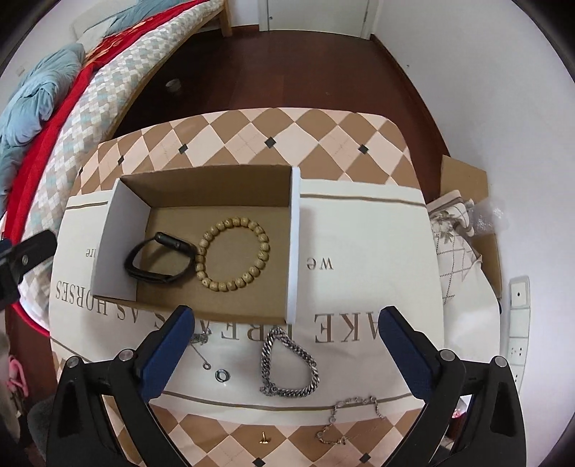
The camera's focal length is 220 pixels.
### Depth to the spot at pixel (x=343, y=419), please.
Roughly 17.1 cm.

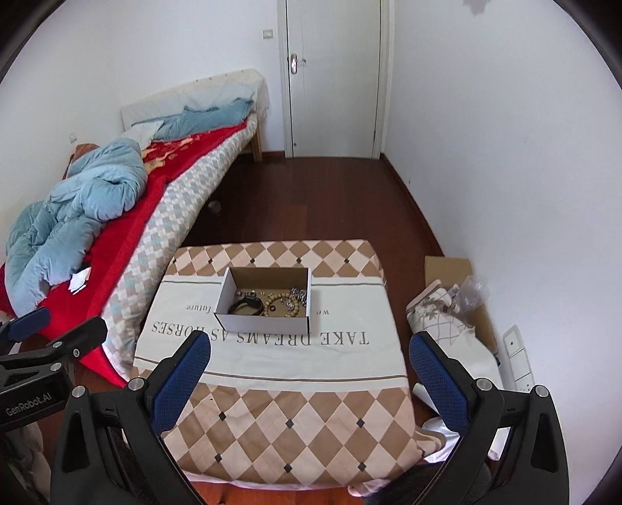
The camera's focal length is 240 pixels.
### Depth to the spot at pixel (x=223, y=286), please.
Roughly 47.0 cm.

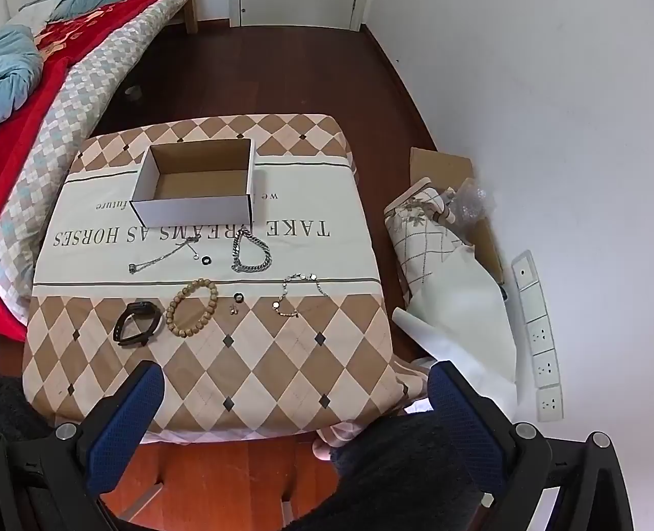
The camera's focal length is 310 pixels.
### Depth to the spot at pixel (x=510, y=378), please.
Roughly 64.0 cm.

